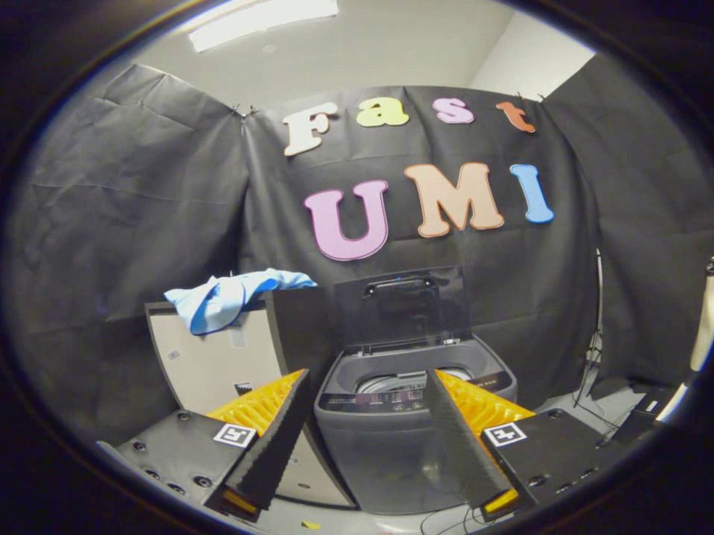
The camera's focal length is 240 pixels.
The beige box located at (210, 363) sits 0.331m from the camera.
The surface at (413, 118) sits 0.815m from the camera.
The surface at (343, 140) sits 0.847m from the camera.
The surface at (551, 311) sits 0.681m from the camera.
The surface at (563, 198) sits 0.698m from the camera.
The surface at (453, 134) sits 0.787m from the camera.
